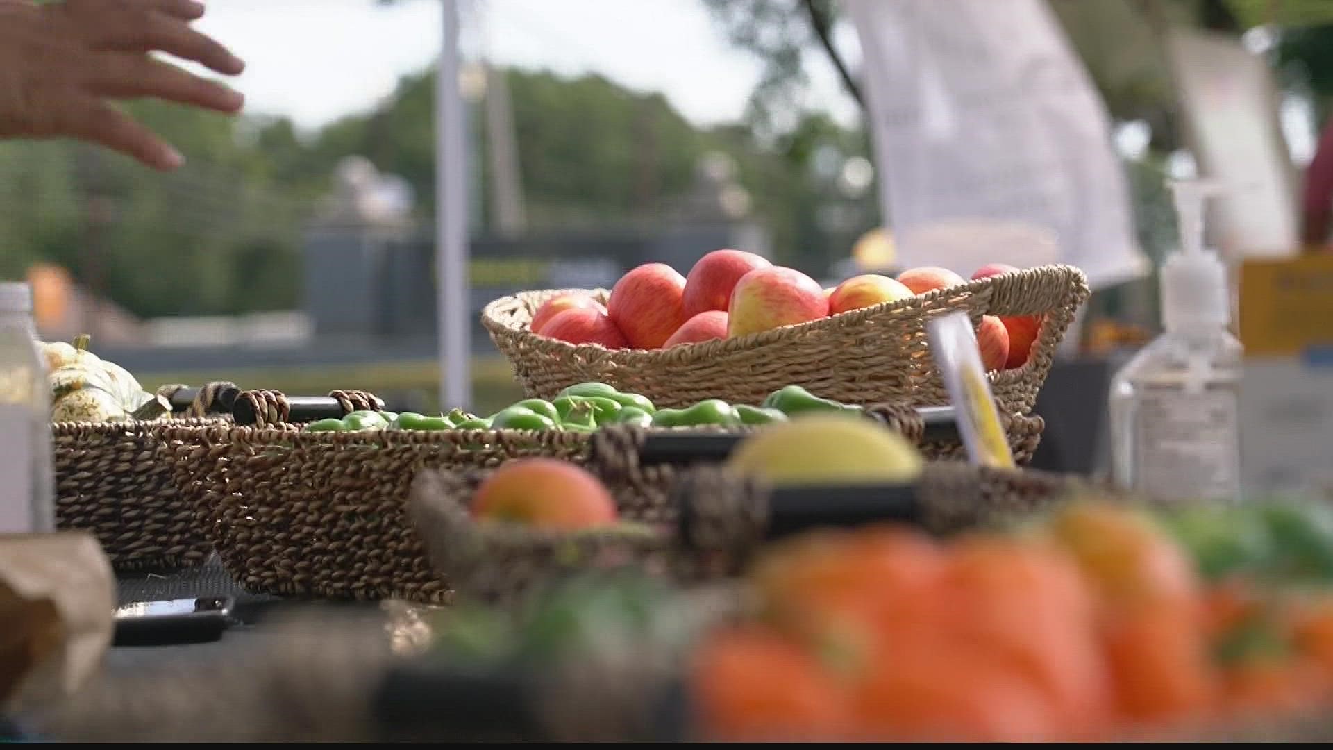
The apple in basket at column 544, row 495 or the bottle cap at column 1195, row 267, which one's closer? apple in basket
The surface at column 962, row 589 or the hand sanitizer bottle at column 1184, row 378, which one's closer? surface at column 962, row 589
The surface at column 1015, row 295 or the surface at column 1096, row 526, which one's closer? surface at column 1096, row 526
How far does the camera sit from the orange tomato at column 950, row 697 in inches? Digits only. 35.7
